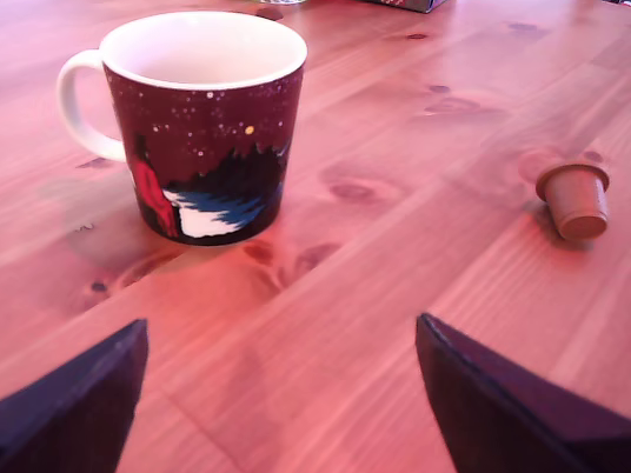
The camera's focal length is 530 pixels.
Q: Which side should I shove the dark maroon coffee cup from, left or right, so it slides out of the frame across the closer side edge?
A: right
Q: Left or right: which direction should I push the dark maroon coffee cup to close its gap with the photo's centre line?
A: right
